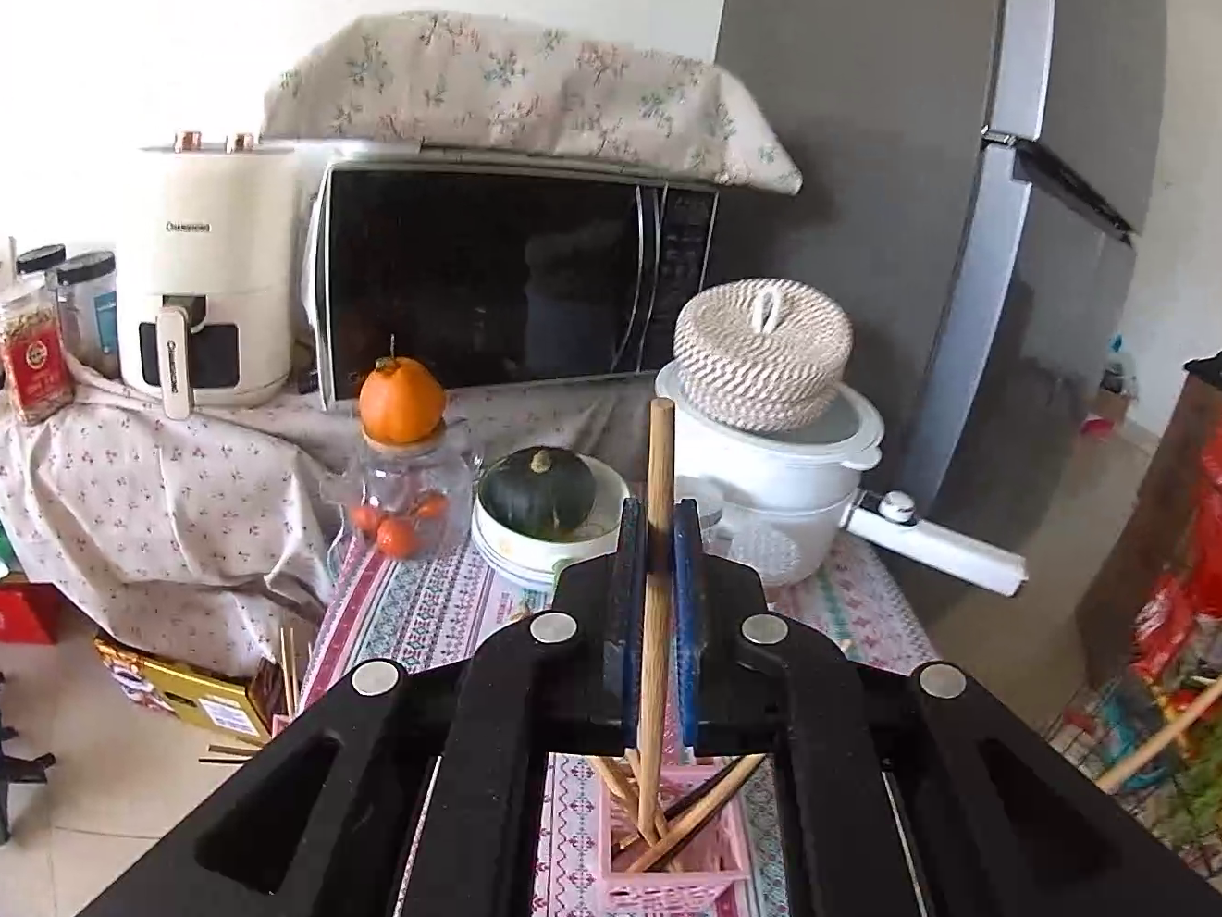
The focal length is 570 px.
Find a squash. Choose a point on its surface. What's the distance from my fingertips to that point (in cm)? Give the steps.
Where the fingertips would meet: pixel (661, 526), depth: about 13.1 cm
Squash: pixel (542, 489), depth: about 51.2 cm
Forward = object depth - fingertip depth = 51.2 - 13.1 = 38.1 cm
Right of the fingertips: about -11.1 cm
Down from the fingertips: about 6.9 cm
Distance = sqrt(forward^2 + right^2 + down^2) = sqrt(38.1^2 + (-11.1)^2 + 6.9^2) = 40.3 cm
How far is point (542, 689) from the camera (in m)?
0.066
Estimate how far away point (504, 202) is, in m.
0.549
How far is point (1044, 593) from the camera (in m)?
1.064
